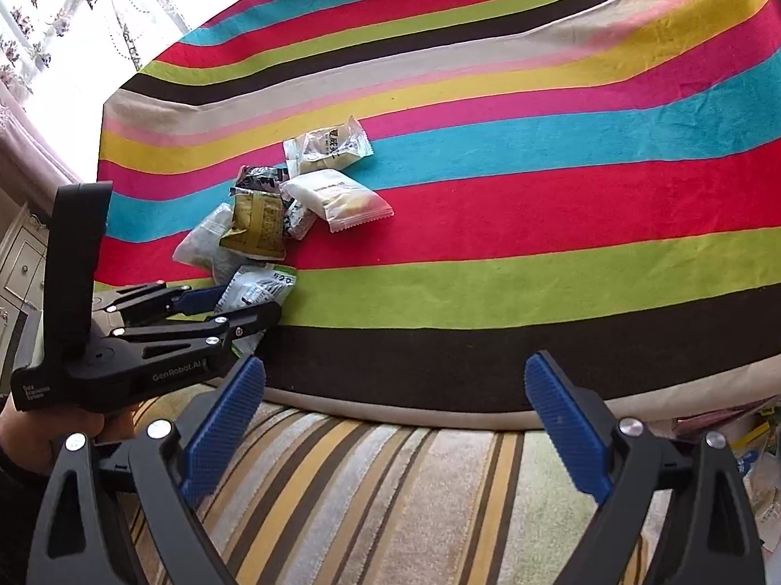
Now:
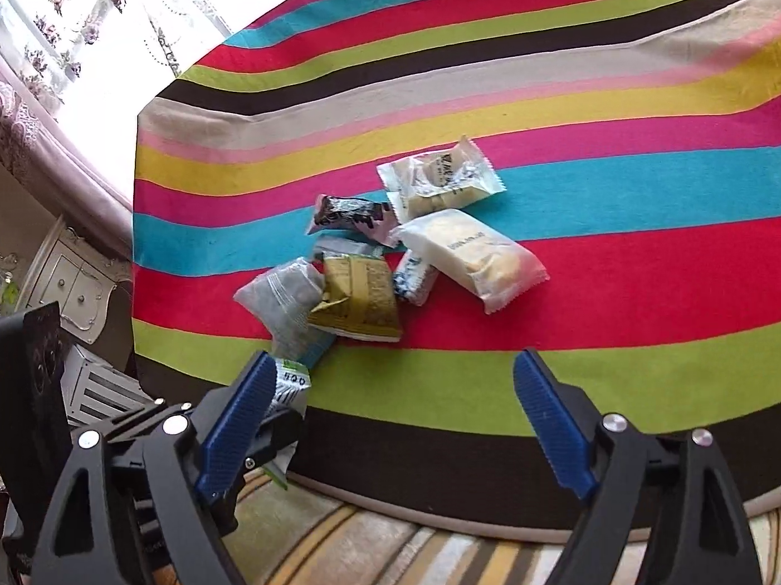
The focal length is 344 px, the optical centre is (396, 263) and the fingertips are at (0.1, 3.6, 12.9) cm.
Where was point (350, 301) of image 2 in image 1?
[248, 232]
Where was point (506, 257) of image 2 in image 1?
[354, 195]
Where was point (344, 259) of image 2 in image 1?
[249, 195]
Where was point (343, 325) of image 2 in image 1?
[243, 248]
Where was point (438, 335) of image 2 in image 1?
[310, 259]
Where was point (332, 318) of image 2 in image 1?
[235, 243]
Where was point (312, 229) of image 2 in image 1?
[233, 189]
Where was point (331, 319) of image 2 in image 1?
[234, 244]
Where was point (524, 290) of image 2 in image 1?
[368, 221]
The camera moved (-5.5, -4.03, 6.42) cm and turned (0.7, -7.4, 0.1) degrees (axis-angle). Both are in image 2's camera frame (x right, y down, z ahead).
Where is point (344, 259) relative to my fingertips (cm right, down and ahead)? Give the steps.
Same point in image 1: (249, 195)
Lens distortion: too large to triangulate
Depth by eye ≈ 19.0 cm
Right of the camera = (x − centre x) × depth ÷ focal length = (344 − 396) × 19.0 ÷ 344 = -2.9 cm
Down from the camera = (y − centre y) × depth ÷ focal length = (259 − 263) × 19.0 ÷ 344 = -0.2 cm
From the fingertips = (right, down, depth) − fingertips = (-2.9, -0.2, 19.0) − (0.1, 3.6, 12.9) = (-3.0, -3.8, 6.1) cm
Between the fingers? no
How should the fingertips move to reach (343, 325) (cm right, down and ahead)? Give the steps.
Same point in image 1: (243, 248)
Lens distortion: small
Corrected for the turn = (243, 248) rotated by (-0.7, 7.4, -0.1) degrees = (294, 253)
Parallax in y = 253 − 325 = -72 px
Pixels from centre = 253 − 263 = -10 px
Depth = (focal length × move down − pixels from centre × move ahead) ÷ parallax = (344 × (-4.03) − (-10) × 6.42) ÷ (-72) = (-1386.32 − (-64.2)) ÷ (-72) = -1322.12 ÷ (-72) = 18.4 cm
Right of the camera = (x − centre x) × depth ÷ focal length = (343 − 396) × 18.4 ÷ 344 = -2.8 cm
Down from the camera = (y − centre y) × depth ÷ focal length = (325 − 263) × 18.4 ÷ 344 = 3.3 cm
From the fingertips = (right, down, depth) − fingertips = (-2.8, 3.3, 18.4) − (0.1, 3.6, 12.9) = (-2.9, -0.3, 5.5) cm
Between the fingers? no
